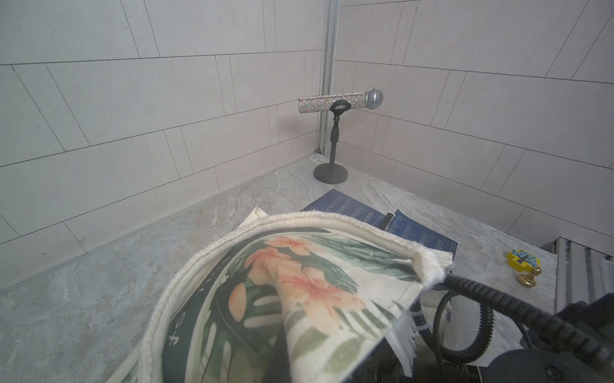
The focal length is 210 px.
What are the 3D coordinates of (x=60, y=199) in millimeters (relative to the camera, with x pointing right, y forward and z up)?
(-467, 416, 2)

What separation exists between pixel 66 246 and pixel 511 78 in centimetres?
102.7

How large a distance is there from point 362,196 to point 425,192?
231mm

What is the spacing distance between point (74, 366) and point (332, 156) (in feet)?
2.288

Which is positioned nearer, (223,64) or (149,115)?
(149,115)

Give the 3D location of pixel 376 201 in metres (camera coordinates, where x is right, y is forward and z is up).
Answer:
(0.226, 0.627, -0.003)

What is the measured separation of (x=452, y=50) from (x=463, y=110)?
140mm

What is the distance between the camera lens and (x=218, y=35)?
19.48 inches

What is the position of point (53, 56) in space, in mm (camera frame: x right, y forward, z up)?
(-398, 345, 220)

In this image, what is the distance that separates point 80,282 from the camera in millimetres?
407

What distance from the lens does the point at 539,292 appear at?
416 mm

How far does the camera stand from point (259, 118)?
0.658 metres

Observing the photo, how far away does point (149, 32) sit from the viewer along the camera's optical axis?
16.24 inches

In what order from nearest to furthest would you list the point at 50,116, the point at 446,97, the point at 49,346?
the point at 49,346
the point at 50,116
the point at 446,97

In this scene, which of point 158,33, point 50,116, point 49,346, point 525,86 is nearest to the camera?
point 49,346

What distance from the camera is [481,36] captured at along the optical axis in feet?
1.588

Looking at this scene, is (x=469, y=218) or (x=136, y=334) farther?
(x=469, y=218)

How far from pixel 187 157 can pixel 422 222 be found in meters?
0.638

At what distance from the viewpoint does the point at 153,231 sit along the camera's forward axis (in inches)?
20.12

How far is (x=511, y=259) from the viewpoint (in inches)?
18.42

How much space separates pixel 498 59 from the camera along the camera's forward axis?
0.480 m

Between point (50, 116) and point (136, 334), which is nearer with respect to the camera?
point (136, 334)

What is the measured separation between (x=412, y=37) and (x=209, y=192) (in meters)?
0.690
